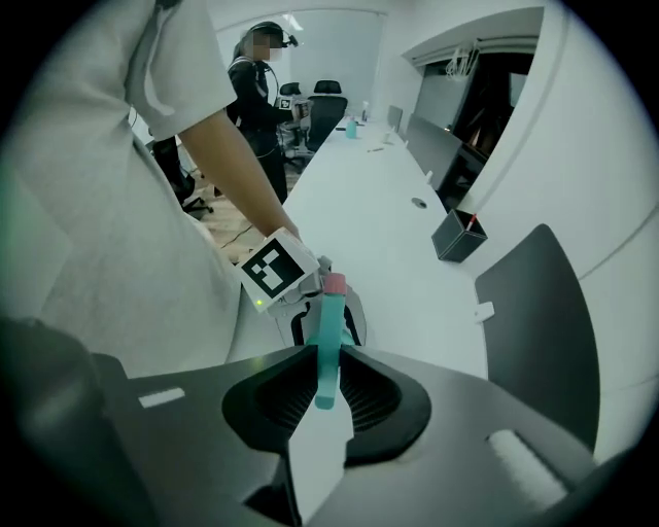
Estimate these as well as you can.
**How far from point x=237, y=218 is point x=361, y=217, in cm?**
About 163 centimeters, straight-line.

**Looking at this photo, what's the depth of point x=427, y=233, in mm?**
The depth is 425 millimeters.

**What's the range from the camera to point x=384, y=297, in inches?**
Depth: 12 inches.

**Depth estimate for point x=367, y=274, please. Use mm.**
Point x=367, y=274 sits about 342 millimeters away.

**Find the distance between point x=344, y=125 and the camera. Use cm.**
Maybe 110 centimeters.

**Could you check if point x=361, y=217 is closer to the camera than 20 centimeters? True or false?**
False

